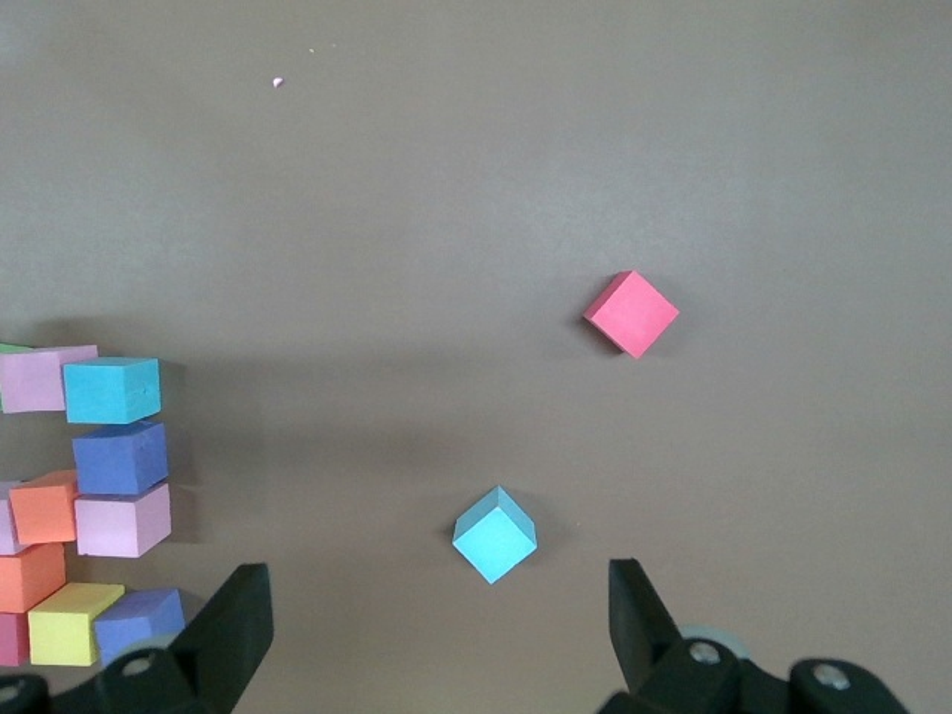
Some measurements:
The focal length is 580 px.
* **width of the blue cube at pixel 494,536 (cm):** 7.4
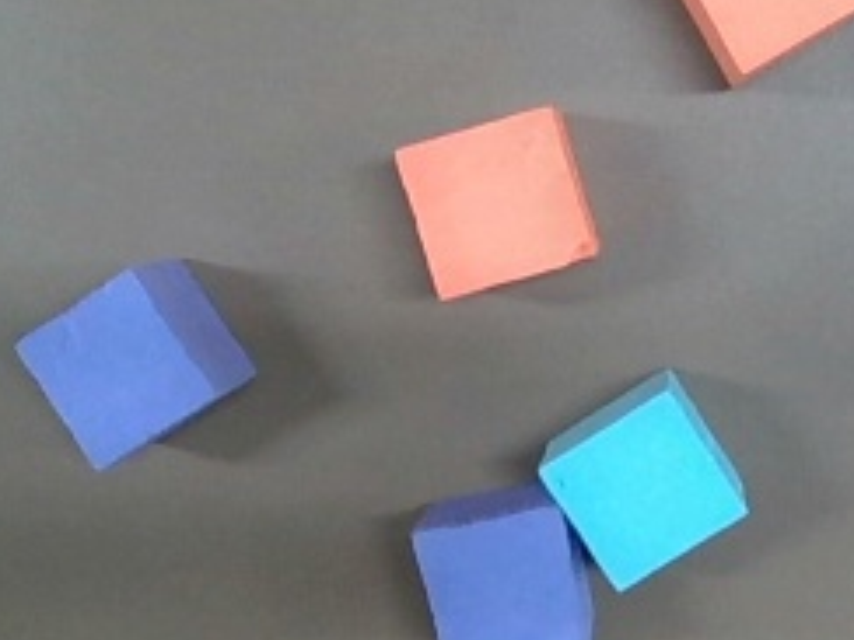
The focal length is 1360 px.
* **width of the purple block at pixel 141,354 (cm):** 7.6
